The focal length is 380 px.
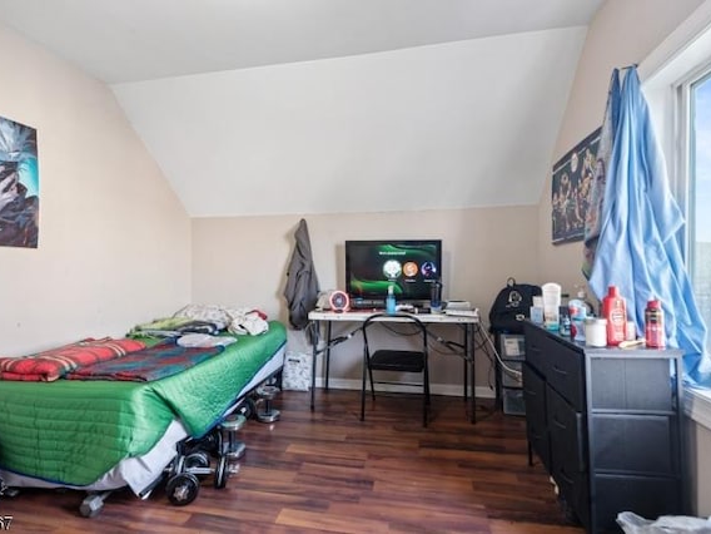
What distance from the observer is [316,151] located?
3.23 m

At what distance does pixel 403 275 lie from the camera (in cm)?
339

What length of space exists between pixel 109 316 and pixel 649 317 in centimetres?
330

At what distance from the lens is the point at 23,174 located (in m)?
2.22

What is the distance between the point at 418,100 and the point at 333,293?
1.67 meters

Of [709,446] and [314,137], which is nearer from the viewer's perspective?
[709,446]

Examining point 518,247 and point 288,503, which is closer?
point 288,503

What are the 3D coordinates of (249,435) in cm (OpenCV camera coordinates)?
(-72, 114, 256)

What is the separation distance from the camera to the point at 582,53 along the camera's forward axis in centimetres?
243

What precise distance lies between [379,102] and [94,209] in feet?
7.38

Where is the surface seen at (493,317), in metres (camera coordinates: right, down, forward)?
(1.08, 0.40, 3.02)

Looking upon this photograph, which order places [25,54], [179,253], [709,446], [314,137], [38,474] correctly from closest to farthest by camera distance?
[709,446]
[38,474]
[25,54]
[314,137]
[179,253]

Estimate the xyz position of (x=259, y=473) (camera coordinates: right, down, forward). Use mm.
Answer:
(-532, 1139, 2092)

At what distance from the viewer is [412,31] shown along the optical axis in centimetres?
233

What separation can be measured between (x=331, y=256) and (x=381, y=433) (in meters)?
1.66

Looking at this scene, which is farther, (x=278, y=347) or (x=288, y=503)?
(x=278, y=347)

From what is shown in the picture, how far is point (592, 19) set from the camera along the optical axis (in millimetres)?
2259

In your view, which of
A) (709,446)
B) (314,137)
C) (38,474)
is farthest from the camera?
(314,137)

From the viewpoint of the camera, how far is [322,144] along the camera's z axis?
3.18 m

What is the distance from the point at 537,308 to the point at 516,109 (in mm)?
1537

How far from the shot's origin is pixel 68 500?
1.82m

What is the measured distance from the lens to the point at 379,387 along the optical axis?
11.6 ft

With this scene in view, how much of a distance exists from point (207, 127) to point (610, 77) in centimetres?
281
